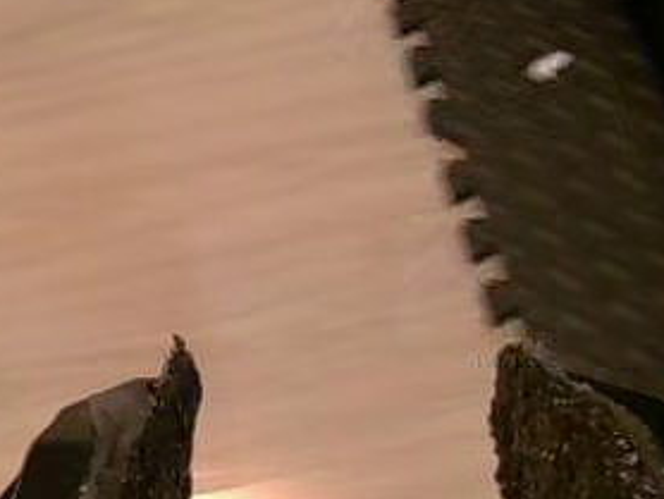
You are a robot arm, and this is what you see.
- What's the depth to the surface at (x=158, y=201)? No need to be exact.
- 78 cm
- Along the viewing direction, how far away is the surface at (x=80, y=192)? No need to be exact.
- 78 cm
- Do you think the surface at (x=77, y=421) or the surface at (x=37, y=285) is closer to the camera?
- The surface at (x=77, y=421)
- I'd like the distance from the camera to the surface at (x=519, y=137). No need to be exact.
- 79 cm
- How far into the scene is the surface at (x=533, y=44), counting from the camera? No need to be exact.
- 82 cm
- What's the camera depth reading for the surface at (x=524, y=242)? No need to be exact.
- 75 cm
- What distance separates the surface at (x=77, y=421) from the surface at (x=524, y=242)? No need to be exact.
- 69 cm
